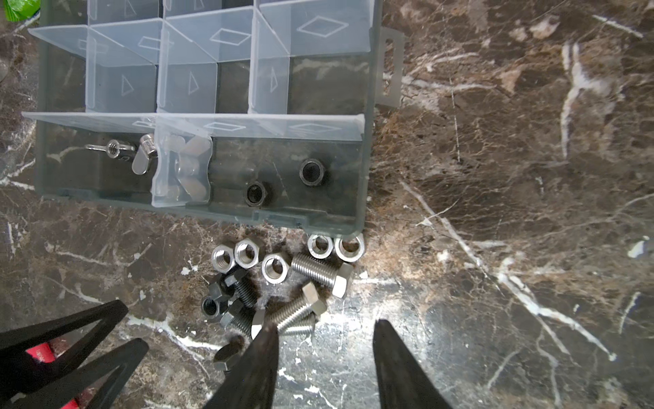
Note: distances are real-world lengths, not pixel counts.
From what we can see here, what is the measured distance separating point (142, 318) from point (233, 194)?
169 millimetres

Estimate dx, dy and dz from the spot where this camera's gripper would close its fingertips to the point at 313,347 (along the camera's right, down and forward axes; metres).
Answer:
(-0.011, 0.067, 0.105)

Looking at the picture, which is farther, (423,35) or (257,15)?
(423,35)

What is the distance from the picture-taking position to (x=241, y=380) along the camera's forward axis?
2.51 inches

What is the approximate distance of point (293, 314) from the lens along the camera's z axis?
17.8cm

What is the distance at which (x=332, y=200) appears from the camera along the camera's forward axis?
0.192 meters

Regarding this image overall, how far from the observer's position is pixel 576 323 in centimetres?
15.4

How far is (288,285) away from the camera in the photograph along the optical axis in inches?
8.04

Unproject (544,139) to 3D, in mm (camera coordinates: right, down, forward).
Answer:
(148, -40, 156)

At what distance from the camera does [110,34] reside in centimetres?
18.2

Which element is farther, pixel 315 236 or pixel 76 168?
pixel 76 168

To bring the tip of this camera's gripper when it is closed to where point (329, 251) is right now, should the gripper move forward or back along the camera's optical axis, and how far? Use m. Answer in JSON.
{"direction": "forward", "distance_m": 0.090}

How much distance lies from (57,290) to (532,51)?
1.707ft

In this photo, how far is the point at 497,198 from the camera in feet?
0.537

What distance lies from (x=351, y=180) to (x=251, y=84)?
0.095 meters

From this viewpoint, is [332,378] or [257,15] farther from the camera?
[332,378]

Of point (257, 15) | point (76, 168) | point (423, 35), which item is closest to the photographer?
point (257, 15)

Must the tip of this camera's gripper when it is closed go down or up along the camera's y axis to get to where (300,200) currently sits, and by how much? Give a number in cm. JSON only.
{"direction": "up", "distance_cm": 5.2}

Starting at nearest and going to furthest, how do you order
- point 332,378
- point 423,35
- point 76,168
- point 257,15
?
point 257,15
point 423,35
point 332,378
point 76,168

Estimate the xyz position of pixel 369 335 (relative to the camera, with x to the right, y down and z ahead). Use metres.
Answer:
(0.035, 0.101, 0.187)

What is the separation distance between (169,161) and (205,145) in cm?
4.0

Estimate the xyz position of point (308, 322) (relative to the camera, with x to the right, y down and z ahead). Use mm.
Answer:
(-15, 91, 187)

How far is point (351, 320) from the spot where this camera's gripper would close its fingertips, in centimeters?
10.7

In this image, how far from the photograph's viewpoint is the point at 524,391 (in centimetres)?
16.2

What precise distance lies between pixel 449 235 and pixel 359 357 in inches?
4.60

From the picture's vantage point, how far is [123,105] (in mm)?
204

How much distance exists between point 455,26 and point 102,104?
0.284m
